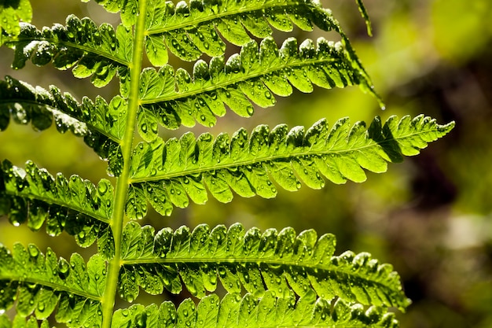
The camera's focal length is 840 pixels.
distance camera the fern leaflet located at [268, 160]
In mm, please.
The fern leaflet located at [268, 160] is at a depth of 162 millimeters.

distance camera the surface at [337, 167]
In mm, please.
The surface at [337, 167] is at a depth of 162 millimeters.

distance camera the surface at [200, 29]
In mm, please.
The surface at [200, 29] is at a depth of 158 millimeters.

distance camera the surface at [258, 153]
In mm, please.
The surface at [258, 153] is at a depth of 162 millimeters.

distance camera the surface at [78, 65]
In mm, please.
The surface at [78, 65] is at a depth of 154 millimeters.

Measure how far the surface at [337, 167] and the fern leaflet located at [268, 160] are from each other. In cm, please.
From the surface at [337, 167] to the fern leaflet located at [268, 160] it is 1.3 centimeters.

